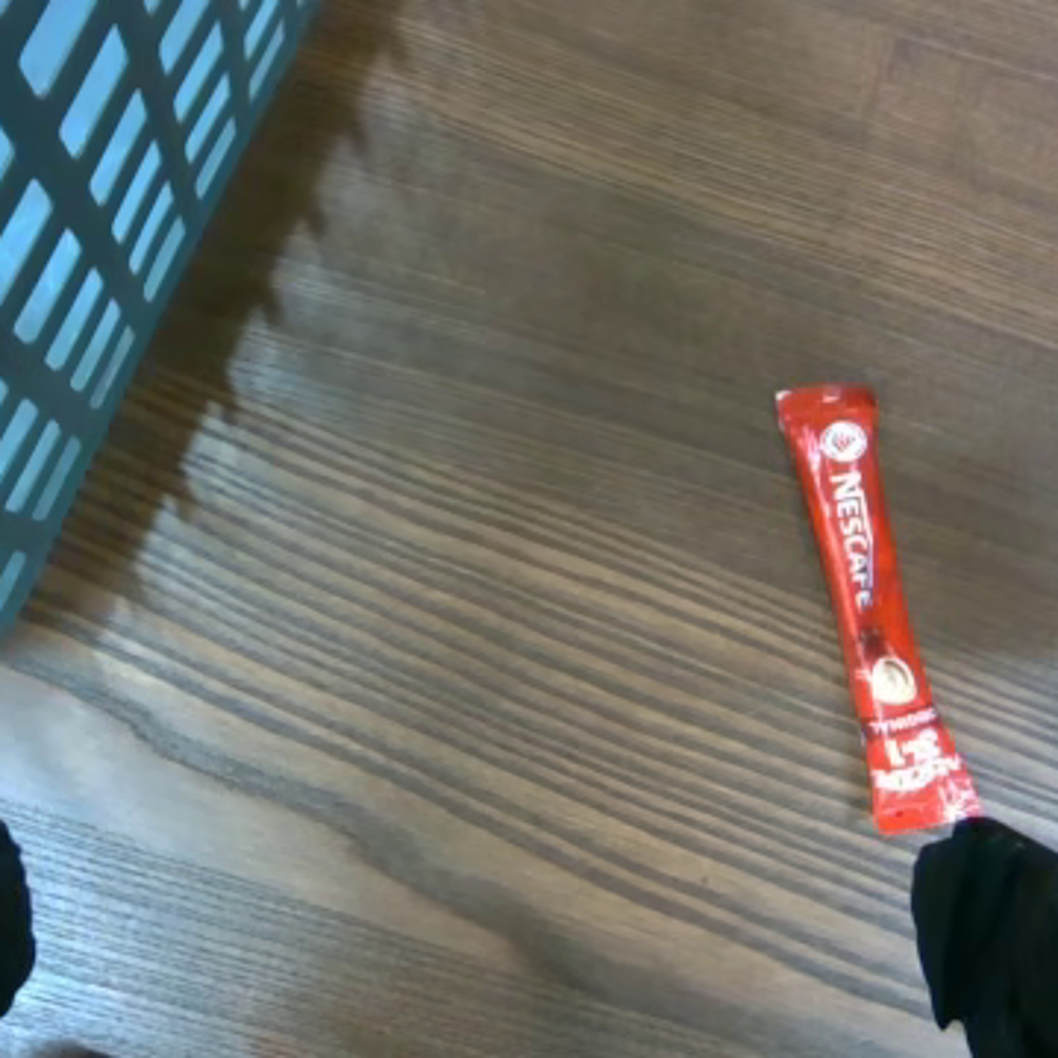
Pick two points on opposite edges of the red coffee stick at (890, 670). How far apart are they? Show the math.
Real span ≈ 15.2 cm
Edge pixels: (817, 389), (931, 824)
Span in the image = √((931 - 817)² + (824 - 389)²) = 450 px
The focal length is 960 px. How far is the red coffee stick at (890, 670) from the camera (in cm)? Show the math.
Distance = focal length · real span / span in the image = 960 · 15.2 / 450 = 32.4 cm
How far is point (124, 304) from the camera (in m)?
0.278
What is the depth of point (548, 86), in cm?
35.2
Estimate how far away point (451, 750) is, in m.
0.316
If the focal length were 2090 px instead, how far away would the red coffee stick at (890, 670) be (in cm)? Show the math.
Distance = focal length · real span / span in the image = 2090 · 15.2 / 450 = 70.6 cm
